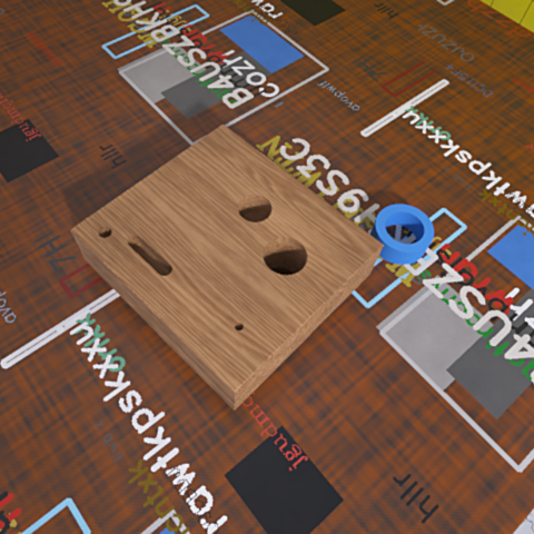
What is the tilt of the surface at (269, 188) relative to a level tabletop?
About 0°.
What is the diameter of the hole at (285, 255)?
About 32 millimeters.
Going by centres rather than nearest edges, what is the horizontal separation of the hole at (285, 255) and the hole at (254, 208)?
About 47 millimeters.
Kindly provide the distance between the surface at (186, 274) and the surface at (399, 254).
About 171 millimeters.
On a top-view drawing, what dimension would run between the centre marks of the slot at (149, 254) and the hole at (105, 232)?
About 39 millimeters.
